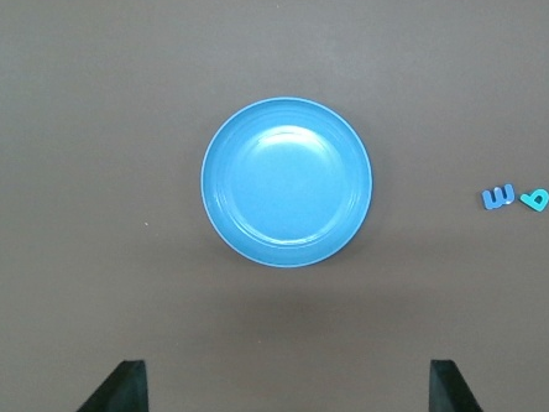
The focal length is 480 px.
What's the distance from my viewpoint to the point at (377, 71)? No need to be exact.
55 cm.

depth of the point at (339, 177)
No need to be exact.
56 cm.

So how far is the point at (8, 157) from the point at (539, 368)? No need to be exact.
71 cm.

